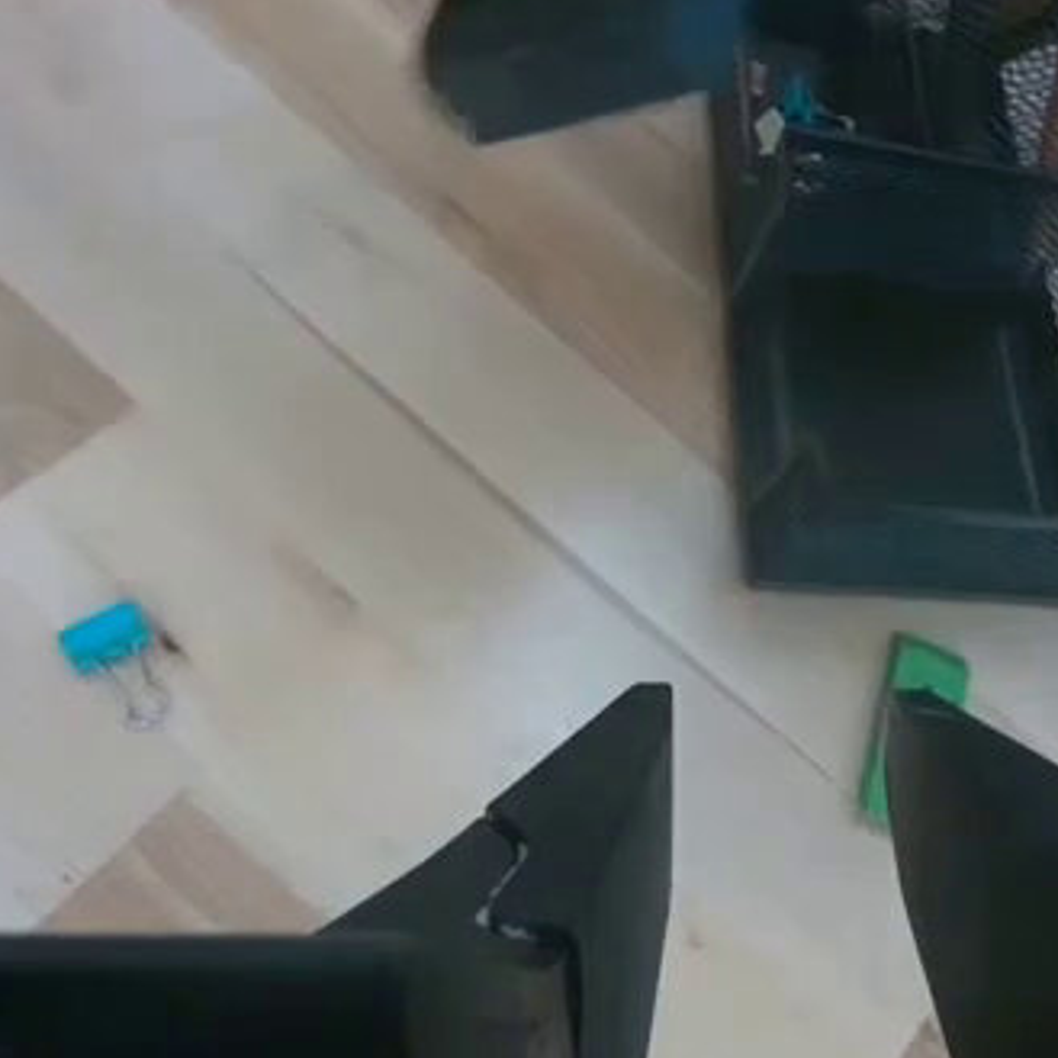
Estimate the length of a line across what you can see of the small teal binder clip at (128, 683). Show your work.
Physical size: about 2.7 cm
Edge pixels: (94, 614), (151, 729)
Apparent size = sqrt((151 - 94)^2 + (729 - 614)^2) = 128 px
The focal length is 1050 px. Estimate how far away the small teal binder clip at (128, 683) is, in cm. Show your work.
Distance from the camera = focal length * physical size / apparent size = 1050 * 2.7 / 128 = 22.1 cm
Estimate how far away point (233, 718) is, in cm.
21.9
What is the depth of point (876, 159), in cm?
26.1
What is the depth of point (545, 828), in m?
0.071
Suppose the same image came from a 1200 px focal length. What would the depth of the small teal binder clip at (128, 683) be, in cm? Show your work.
Distance from the camera = focal length * physical size / apparent size = 1200 * 2.7 / 128 = 25.3 cm
